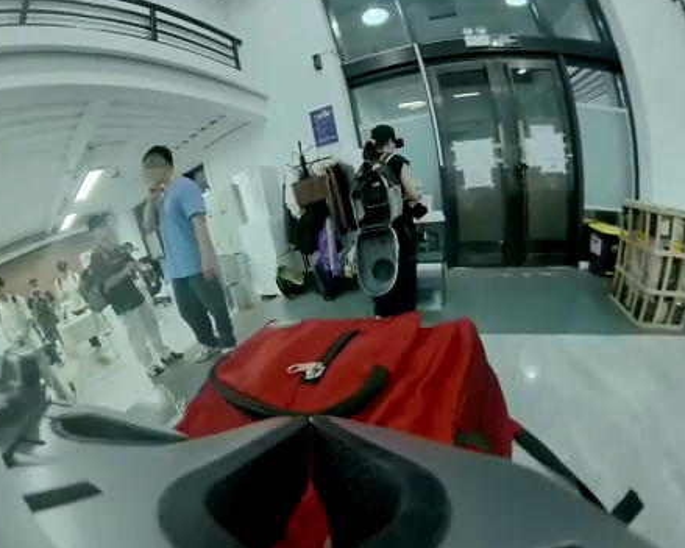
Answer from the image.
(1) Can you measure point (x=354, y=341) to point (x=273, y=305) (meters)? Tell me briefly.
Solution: Just about 2.70 m.
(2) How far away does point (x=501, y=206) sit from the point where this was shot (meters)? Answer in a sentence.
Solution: It's roughly 2.54 m from the lens.
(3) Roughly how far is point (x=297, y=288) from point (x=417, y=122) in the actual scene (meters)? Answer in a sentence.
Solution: I get 2.46 m.
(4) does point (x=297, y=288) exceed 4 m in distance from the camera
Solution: No
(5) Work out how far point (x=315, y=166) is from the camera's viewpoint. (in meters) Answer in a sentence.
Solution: I'd say 2.57 m.
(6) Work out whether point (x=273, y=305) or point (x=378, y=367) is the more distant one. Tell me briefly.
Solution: Point (x=273, y=305), I'd say.
